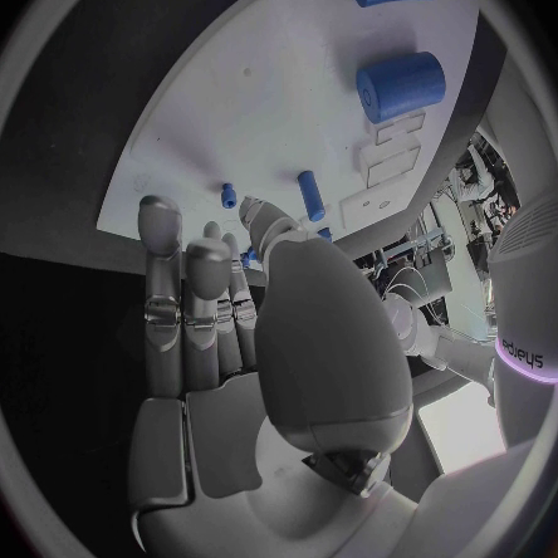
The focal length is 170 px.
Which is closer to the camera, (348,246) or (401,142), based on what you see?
(401,142)

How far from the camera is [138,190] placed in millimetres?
105

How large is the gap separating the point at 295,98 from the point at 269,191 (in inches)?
3.12

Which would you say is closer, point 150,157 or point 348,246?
point 150,157

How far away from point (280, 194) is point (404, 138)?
135 mm

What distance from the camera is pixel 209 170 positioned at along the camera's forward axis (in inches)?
4.20

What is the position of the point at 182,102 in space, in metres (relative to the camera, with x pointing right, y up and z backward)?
(-0.049, 0.072, -0.059)

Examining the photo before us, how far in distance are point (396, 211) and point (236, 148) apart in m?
0.378

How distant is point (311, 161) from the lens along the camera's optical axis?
134 millimetres

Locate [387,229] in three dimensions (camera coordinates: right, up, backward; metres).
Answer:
(0.334, 0.119, -0.450)

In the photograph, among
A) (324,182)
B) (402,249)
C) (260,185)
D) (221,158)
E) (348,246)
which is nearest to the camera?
(221,158)

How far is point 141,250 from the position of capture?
7.38 inches

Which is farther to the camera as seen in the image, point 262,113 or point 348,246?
point 348,246

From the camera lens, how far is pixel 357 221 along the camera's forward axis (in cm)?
31.0

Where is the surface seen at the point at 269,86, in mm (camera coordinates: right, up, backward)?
(-4, 84, -69)

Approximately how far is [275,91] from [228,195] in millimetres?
71

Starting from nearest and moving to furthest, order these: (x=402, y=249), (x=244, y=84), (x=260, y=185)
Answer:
(x=244, y=84)
(x=260, y=185)
(x=402, y=249)

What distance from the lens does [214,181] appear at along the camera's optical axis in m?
0.118

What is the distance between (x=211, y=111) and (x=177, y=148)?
2.9 cm

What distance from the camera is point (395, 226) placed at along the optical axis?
445mm

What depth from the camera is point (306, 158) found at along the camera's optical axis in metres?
0.130

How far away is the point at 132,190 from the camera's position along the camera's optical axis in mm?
101

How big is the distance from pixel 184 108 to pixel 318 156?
111 millimetres
